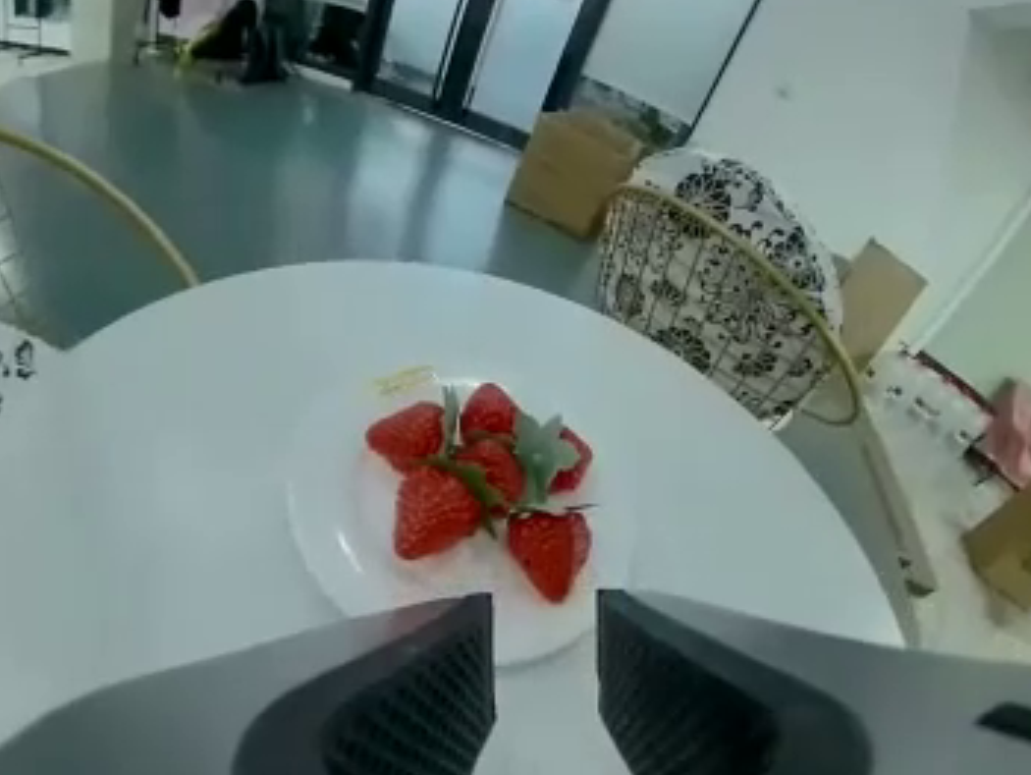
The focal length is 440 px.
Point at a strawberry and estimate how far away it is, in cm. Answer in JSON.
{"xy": [549, 549], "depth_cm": 15.5}
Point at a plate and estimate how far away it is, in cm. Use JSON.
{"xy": [340, 490], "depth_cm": 16.4}
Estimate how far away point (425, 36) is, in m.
2.785
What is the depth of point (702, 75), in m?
2.564
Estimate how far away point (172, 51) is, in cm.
246.7
